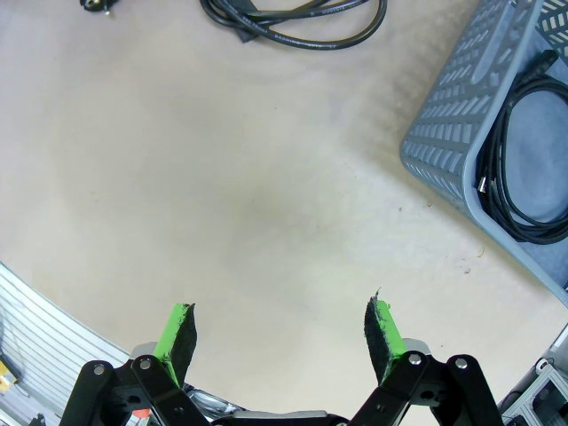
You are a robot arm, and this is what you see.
Is the spot at pixel (392, 358) more in the foreground than the spot at pixel (60, 214)?
yep
How far would I have to move to get from the spot at pixel (392, 358) to the spot at pixel (60, 214) in a straight line? (Unit: centimeters)
31 cm
Which one is less deep in the scene, the spot at pixel (79, 263) or the spot at pixel (194, 127)?
the spot at pixel (194, 127)
